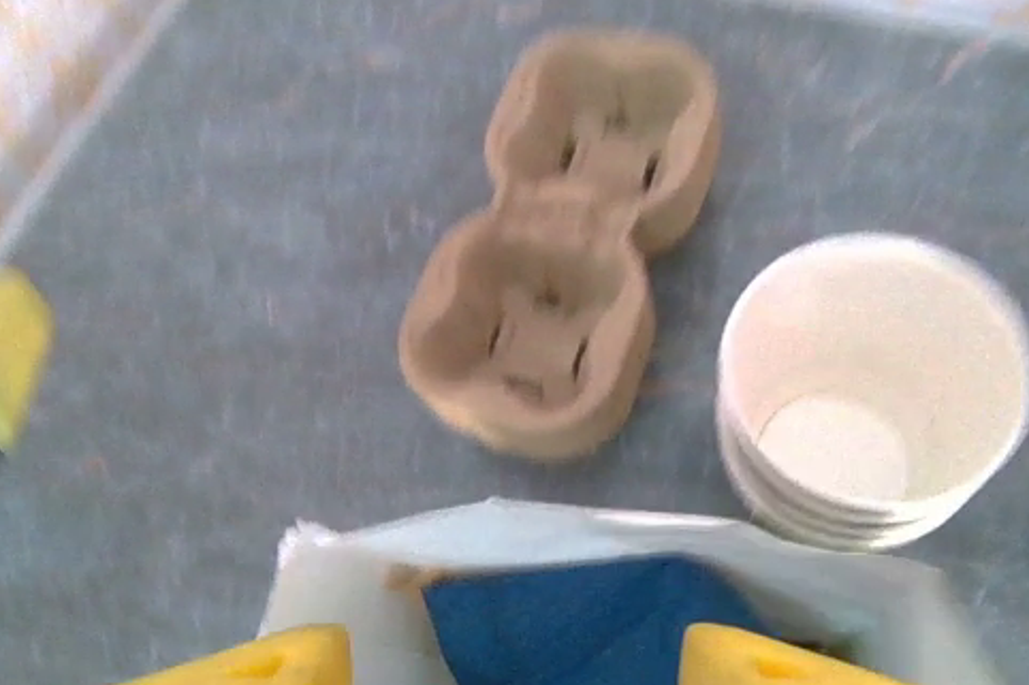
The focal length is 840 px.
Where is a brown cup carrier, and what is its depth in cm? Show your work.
Position in the image: (530, 321)
Edge pixels: (488, 444), (633, 33)
Size in pixels = sqrt((633 - 488)^2 + (444 - 33)^2) = 436 px
True size: about 21.8 cm
Distance = focal length * true size / size in pixels = 840 * 21.8 / 436 = 42.0 cm
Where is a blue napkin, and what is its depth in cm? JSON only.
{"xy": [562, 656], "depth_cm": 20.8}
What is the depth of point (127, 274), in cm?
54.7
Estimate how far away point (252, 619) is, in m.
0.43
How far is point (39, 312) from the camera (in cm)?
18.8
